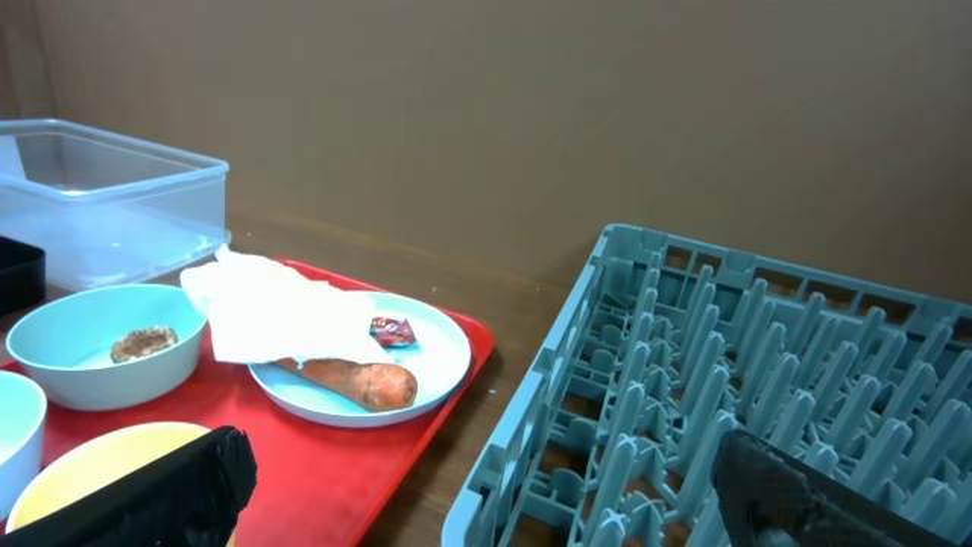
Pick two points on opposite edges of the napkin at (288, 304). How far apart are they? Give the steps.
True span ≈ 13.8 cm
Endpoints: (193, 304), (374, 304)
Span in the image = 374 − 193 = 181 px
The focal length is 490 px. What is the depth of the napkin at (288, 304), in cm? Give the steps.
Depth = focal length × true span / span in the image = 490 × 13.8 / 181 = 37.4 cm
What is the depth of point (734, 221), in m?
0.539
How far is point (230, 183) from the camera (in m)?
0.771
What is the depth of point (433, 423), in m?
0.352
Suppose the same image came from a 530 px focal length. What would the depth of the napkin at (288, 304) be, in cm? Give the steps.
Depth = focal length × true span / span in the image = 530 × 13.8 / 181 = 40.4 cm
